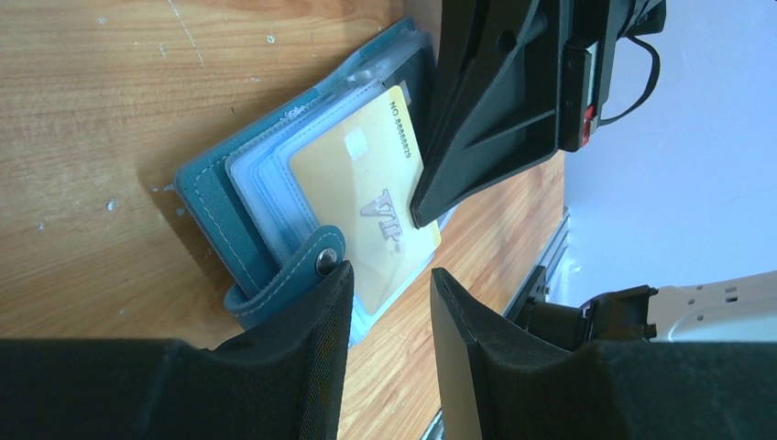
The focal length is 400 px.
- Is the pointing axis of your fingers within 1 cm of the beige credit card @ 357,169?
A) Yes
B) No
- B
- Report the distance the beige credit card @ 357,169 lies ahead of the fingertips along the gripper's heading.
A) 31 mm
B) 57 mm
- A
